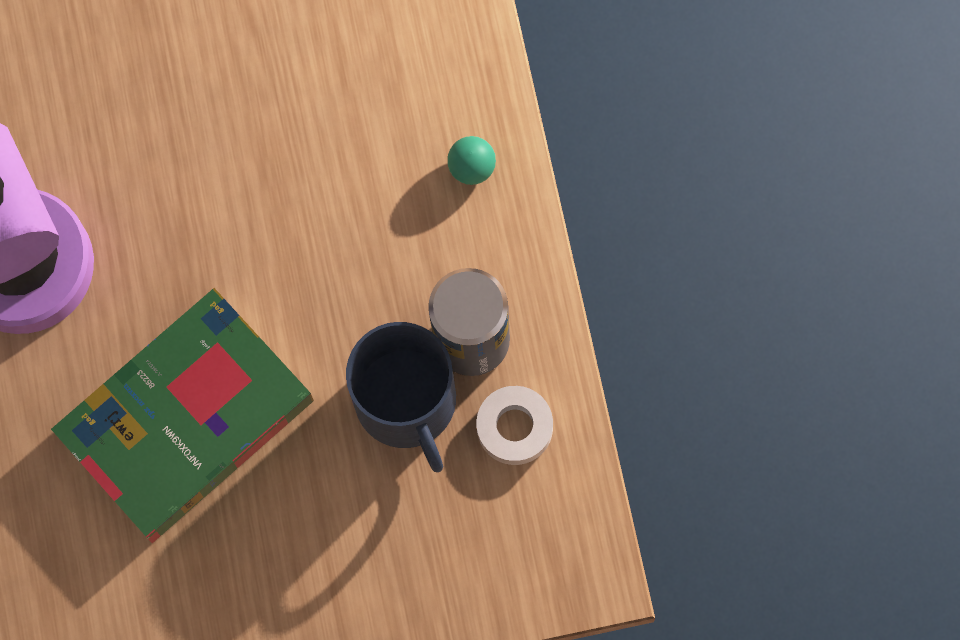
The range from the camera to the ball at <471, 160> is 7.2 feet.
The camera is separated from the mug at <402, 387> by 7.1 feet.
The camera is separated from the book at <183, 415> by 7.0 feet.
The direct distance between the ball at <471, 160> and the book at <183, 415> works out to 1.1 feet.
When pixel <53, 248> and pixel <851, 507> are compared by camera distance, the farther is pixel <851, 507>.
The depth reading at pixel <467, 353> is 6.9 feet.
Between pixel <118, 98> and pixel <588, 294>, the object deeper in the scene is pixel <588, 294>.
